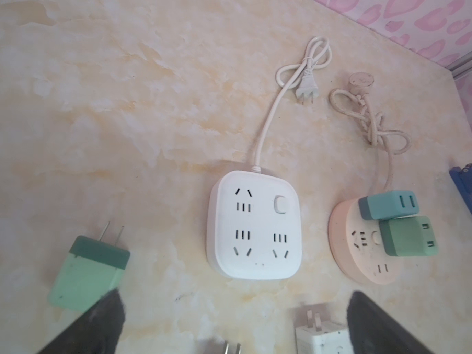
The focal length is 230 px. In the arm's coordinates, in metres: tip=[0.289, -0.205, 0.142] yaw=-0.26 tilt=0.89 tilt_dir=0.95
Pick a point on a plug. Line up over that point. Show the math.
Plug: pixel (407, 234)
Going straight down, the gripper lands at: (170, 283)
Gap right in the picture: about 0.251 m
Gap up in the picture: about 0.043 m
Picture right, in the arm's axes = (cos(yaw), sin(yaw)) = (cos(-0.26), sin(-0.26)) = (0.966, -0.257)
Picture up, in the arm's axes = (-sin(yaw), cos(yaw)) = (0.257, 0.966)
Move = gap right * picture right + gap up * picture up = 0.251 * (0.966, -0.257) + 0.043 * (0.257, 0.966) = (0.254, -0.023) m
Target = tip + move = (0.289, -0.205) + (0.254, -0.023) = (0.543, -0.228) m
Distance to move = sqrt(0.254^2 + (-0.023)^2) = 0.255 m
Lined up to begin with (within 0.02 m)? 0.255 >= 0.02, so no
